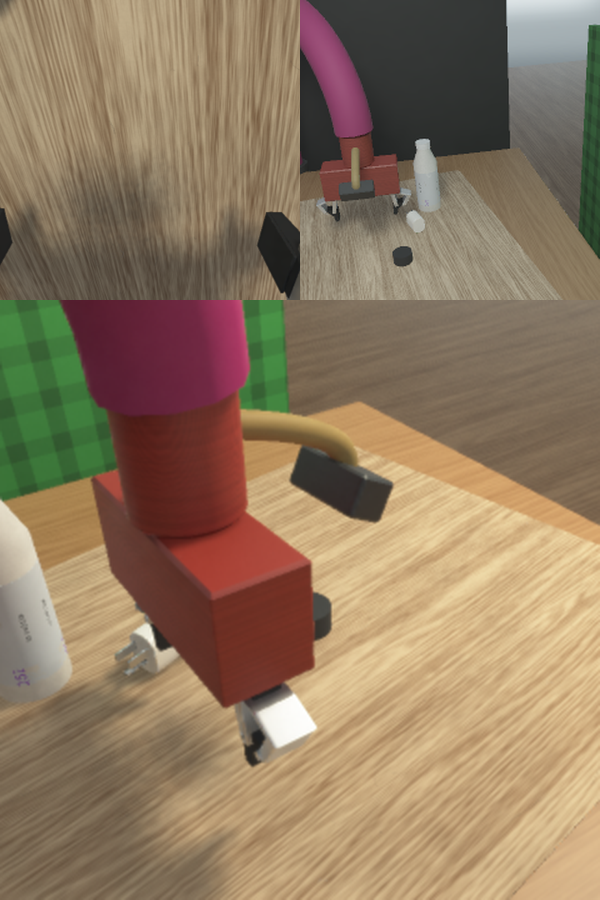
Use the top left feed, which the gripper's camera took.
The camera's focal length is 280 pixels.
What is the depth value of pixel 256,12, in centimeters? About 12.3 centimeters.
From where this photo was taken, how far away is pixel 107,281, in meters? About 0.198 meters.
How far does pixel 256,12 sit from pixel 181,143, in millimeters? About 68 millimeters.
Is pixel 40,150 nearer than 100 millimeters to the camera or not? No.
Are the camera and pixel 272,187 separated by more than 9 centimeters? Yes.
